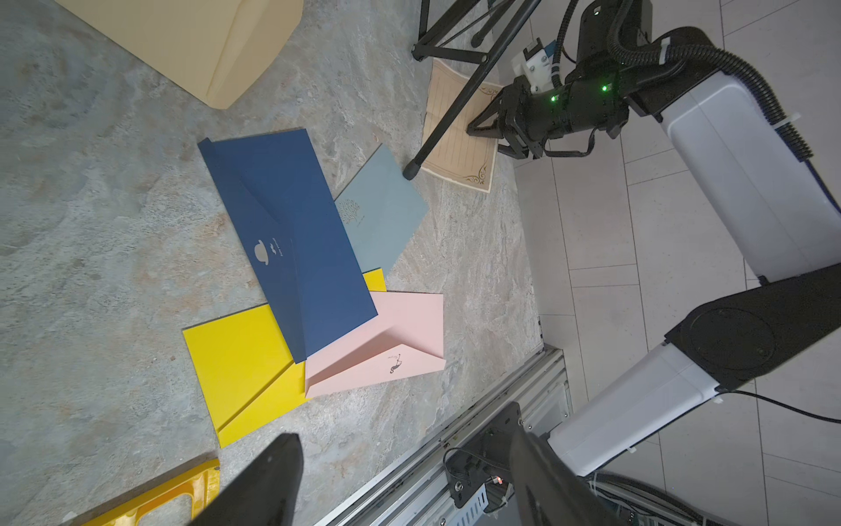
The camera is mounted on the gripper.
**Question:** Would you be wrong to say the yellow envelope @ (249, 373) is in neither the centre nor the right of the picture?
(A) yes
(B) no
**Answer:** (B)

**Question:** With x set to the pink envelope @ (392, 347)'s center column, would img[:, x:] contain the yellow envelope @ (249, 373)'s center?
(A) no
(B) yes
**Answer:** (A)

